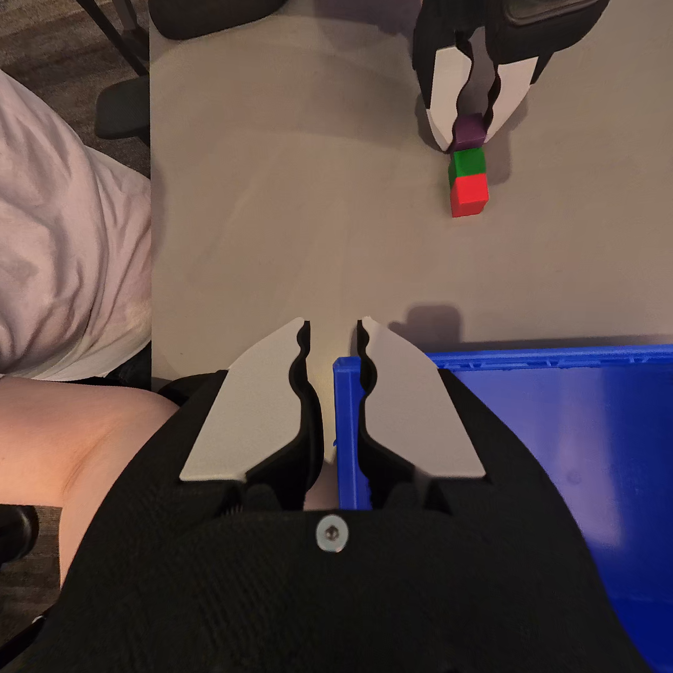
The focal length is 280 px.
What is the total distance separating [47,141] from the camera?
305 millimetres

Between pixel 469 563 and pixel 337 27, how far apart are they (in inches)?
18.37

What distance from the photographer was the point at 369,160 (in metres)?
0.295

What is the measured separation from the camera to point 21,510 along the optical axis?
3.652 feet

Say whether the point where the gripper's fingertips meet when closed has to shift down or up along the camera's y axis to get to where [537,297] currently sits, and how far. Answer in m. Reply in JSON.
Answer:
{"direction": "up", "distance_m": 0.029}

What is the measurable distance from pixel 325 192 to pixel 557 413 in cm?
30.4

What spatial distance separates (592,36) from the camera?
0.268 meters

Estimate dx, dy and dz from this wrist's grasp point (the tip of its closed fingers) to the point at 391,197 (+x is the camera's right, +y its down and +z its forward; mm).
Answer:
(57, -136, 142)

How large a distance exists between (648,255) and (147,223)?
21.84 inches

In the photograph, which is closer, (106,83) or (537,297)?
(537,297)

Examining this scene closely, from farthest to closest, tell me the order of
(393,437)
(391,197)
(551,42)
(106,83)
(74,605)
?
(106,83) > (391,197) > (551,42) > (393,437) > (74,605)

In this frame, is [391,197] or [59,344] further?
[59,344]

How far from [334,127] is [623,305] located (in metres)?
0.326

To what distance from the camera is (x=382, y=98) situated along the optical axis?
0.978 feet

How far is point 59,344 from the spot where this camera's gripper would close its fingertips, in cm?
37.0

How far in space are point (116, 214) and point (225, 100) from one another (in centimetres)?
19.8

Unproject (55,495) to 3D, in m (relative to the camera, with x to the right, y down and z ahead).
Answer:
(-0.205, 0.116, 0.206)

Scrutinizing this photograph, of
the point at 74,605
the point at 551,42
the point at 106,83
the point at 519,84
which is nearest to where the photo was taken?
the point at 74,605

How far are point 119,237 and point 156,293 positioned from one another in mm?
112

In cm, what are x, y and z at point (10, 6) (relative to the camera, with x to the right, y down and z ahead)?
(-165.0, -166.8, 142.9)

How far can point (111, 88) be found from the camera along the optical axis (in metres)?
0.496

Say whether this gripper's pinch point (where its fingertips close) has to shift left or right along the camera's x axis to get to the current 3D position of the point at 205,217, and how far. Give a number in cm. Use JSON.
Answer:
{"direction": "left", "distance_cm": 14.8}

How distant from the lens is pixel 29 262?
28.4cm

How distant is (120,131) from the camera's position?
490 millimetres

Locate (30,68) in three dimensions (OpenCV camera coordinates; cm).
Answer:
(-148.0, -129.7, 136.6)

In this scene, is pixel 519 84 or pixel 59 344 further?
pixel 59 344

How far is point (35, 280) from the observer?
289mm
